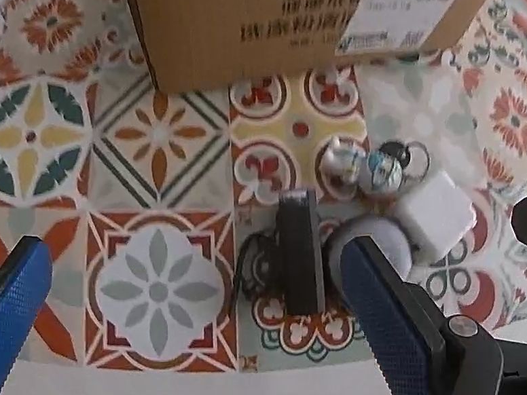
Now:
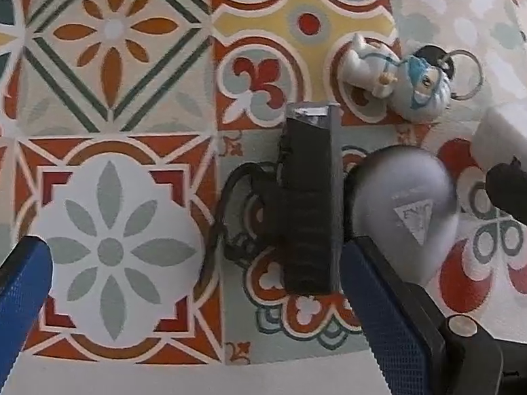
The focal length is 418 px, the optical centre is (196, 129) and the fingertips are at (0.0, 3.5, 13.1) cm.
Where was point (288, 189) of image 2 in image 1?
[284, 248]
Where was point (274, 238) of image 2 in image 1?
[275, 281]
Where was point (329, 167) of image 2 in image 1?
[310, 232]
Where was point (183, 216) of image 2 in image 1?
[210, 267]
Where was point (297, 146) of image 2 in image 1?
[288, 219]
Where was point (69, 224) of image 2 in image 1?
[128, 272]
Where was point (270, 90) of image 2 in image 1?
[271, 179]
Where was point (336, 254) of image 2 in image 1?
[316, 290]
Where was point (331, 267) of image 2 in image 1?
[317, 300]
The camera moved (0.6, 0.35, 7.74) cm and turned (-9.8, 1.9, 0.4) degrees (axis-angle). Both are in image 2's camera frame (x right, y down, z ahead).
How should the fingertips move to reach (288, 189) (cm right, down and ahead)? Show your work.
In image 1: (284, 248)
Lens distortion: too large to triangulate
Depth by eye ~ 14.6 cm
Right of the camera = (x - centre x) * depth / focal length = (288 - 196) * 14.6 / 418 = 3.2 cm
Down from the camera = (y - centre y) * depth / focal length = (189 - 129) * 14.6 / 418 = 2.1 cm
From the fingertips = (right, down, depth) - fingertips = (3.2, 2.1, 14.6) - (0.0, 3.5, 13.1) = (3.2, -1.4, 1.5) cm
Is that point where the fingertips would close? no
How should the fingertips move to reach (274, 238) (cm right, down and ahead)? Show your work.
In image 1: (275, 281)
Lens distortion: too large to triangulate
Depth by eye ~ 14.5 cm
Right of the camera ~ 2.8 cm
Down from the camera ~ 3.9 cm
From the fingertips = (right, down, depth) - fingertips = (2.8, 3.9, 14.5) - (0.0, 3.5, 13.1) = (2.8, 0.4, 1.4) cm
Is that point where the fingertips would close? maybe
